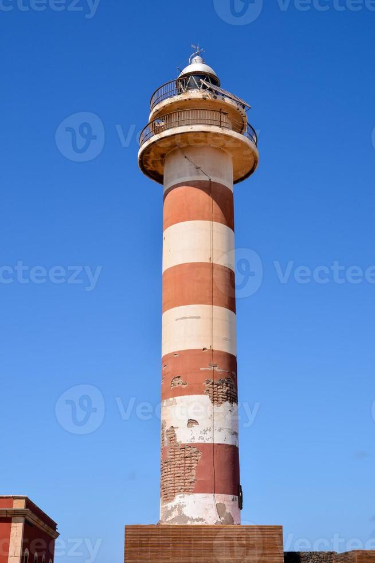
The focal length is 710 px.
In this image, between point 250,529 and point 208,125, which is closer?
point 250,529

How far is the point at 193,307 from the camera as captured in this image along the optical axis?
74.1 feet

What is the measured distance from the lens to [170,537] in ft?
62.8

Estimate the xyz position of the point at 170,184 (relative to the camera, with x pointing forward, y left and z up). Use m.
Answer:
(24.67, 0.61, 3.37)

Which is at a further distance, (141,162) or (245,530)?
(141,162)

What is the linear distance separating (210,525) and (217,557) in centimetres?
83

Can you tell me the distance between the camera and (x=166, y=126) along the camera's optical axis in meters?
25.2

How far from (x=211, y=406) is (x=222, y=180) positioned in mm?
7891

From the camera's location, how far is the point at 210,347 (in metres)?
22.2

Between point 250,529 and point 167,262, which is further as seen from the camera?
point 167,262

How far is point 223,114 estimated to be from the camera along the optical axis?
2520 cm

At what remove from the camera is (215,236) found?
2356cm

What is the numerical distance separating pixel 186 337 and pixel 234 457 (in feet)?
13.0

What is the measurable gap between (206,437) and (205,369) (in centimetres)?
206

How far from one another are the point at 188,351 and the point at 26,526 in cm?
870

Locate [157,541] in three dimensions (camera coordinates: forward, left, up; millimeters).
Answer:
(19062, 811, -6989)

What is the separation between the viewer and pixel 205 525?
1933 cm

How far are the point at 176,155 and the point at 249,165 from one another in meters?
3.12

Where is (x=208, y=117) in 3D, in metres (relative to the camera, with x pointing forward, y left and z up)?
(24.88, -0.74, 5.75)

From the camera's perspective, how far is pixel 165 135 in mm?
24406

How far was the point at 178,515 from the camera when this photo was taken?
20625mm
